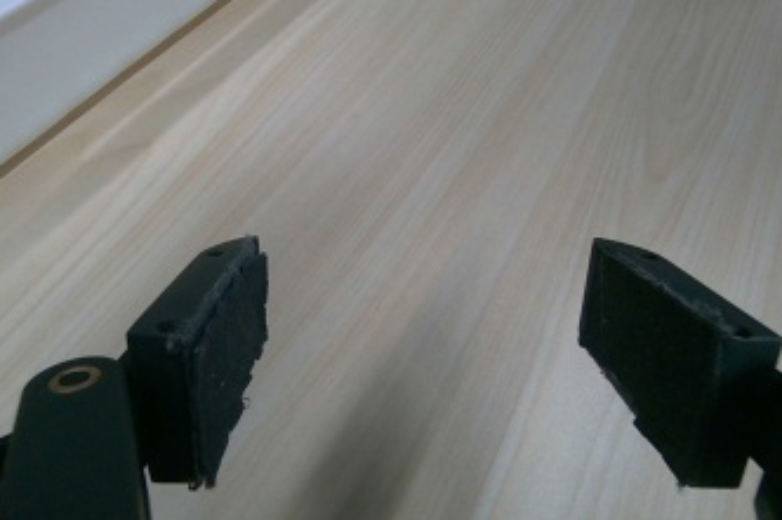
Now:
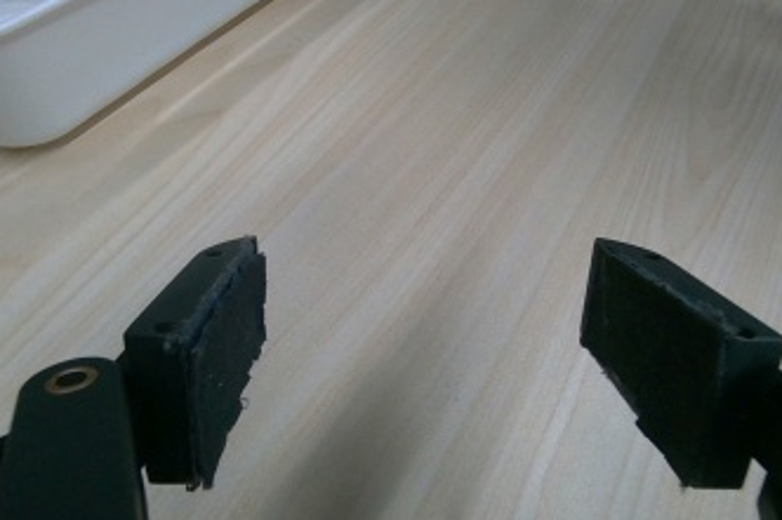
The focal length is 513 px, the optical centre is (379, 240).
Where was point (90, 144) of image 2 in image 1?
[10, 188]
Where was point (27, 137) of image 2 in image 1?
out of view
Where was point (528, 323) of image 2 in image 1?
[474, 351]
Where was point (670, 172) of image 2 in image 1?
[626, 176]
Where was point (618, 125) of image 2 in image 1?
[572, 129]
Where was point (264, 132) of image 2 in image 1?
[196, 163]
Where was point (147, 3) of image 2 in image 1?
[52, 39]
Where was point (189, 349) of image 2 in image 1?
on the gripper
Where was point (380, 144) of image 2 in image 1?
[318, 167]
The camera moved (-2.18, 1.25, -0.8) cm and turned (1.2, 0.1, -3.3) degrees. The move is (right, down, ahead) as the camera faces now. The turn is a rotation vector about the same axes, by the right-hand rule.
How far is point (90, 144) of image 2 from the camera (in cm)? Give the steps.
Same point in image 1: (10, 188)
Lens distortion: small
Corrected for the turn = (10, 188) rotated by (-1.2, -0.1, 3.3) degrees = (13, 178)
Parallax in x = 13 - 90 = -77 px
Pixels from centre = 13 - 379 = -366 px
Depth = (focal length * move right - pixels from centre * move ahead) / parallax = (513 * (-2.18) - (-366) * (-0.8)) / (-77) = (-1118.34 - 292.8) / (-77) = -1411.14 / (-77) = 18.3 cm
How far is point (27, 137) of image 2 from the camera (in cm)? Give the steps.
Same point in image 1: out of view, so can't triangulate
Estimated depth: about 16.4 cm
